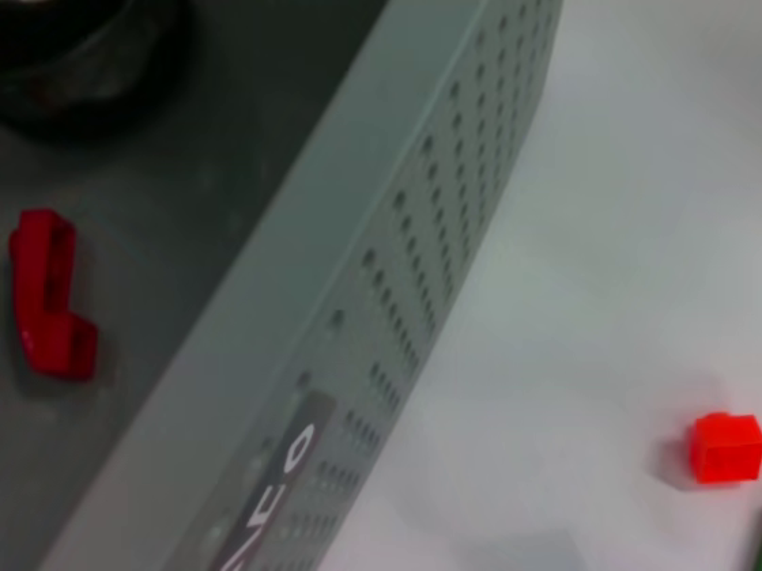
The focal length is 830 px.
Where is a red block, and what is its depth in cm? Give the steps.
Location: (48, 292)
Edge pixels: (30, 209), (68, 379)
Size in the image = √((68 - 30)² + (379 - 209)²) = 174 px
Real size ≈ 4.9 cm
Distance = focal length × real size / size in the image = 830 × 4.9 / 174 = 23.4 cm
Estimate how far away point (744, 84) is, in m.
0.256
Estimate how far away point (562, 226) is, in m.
0.246
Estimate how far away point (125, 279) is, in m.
0.247
